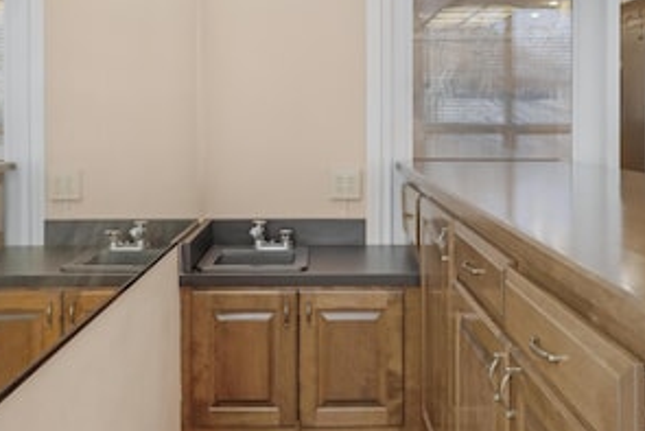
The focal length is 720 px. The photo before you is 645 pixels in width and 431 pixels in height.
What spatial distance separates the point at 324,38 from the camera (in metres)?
2.71

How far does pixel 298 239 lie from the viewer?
281 centimetres

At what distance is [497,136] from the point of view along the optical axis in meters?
2.82

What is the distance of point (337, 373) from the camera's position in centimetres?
247

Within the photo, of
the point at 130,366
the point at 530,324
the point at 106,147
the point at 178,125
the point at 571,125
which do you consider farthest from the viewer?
the point at 571,125

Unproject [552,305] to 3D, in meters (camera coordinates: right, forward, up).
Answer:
(0.31, 1.00, -0.12)

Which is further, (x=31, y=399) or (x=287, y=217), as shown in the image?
(x=287, y=217)

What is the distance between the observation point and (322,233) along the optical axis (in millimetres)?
2814

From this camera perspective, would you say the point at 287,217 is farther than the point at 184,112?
Yes

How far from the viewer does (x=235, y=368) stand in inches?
96.7

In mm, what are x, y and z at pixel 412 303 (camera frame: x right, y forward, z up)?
(297, 2442, -280)

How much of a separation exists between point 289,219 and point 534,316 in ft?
5.93

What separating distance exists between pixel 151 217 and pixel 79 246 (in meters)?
0.59

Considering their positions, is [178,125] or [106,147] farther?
[178,125]

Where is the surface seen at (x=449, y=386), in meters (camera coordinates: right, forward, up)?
(0.31, 1.84, -0.41)

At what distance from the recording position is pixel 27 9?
39.7 inches

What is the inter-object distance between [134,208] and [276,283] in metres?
0.80

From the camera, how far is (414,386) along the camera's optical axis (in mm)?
2469

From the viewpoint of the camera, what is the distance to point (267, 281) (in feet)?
7.91

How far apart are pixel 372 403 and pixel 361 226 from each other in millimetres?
662

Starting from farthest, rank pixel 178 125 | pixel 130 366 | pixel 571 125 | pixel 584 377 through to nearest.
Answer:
pixel 571 125 > pixel 178 125 > pixel 130 366 > pixel 584 377

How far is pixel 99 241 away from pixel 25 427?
0.38 metres

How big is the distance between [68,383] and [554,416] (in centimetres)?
86
